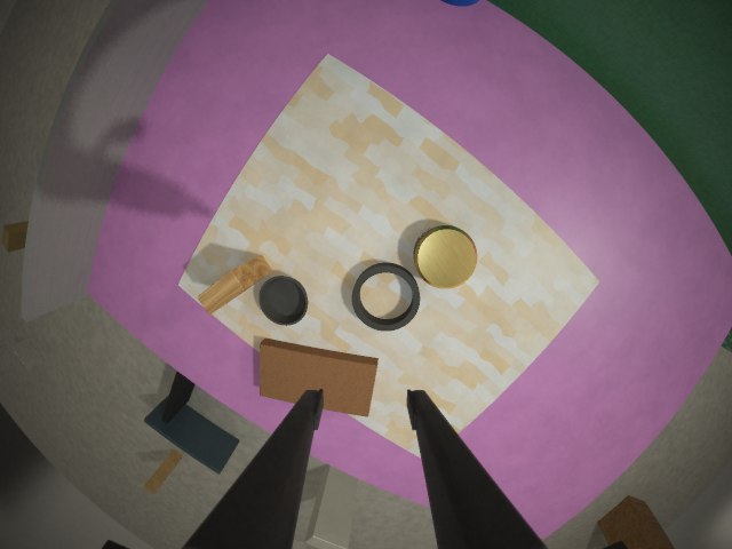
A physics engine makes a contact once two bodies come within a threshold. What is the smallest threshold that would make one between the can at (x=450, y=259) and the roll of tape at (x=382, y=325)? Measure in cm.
1.0

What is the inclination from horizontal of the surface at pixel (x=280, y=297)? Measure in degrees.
0

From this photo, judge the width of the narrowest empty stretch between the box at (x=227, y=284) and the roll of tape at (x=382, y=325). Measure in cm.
12.5

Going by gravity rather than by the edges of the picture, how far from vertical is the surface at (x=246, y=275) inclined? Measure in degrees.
0

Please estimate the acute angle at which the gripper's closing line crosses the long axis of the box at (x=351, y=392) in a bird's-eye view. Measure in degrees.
8

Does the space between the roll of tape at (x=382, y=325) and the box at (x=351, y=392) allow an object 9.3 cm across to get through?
no

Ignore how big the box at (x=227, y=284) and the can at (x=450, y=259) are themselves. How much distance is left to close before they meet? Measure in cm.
20.8

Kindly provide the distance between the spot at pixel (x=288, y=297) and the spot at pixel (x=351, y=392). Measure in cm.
17.6

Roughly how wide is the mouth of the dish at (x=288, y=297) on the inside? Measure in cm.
7.0

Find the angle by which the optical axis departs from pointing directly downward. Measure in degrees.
14

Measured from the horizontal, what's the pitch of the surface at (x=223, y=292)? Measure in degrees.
0

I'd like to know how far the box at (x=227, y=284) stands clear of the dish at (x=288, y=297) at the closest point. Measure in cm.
0.6

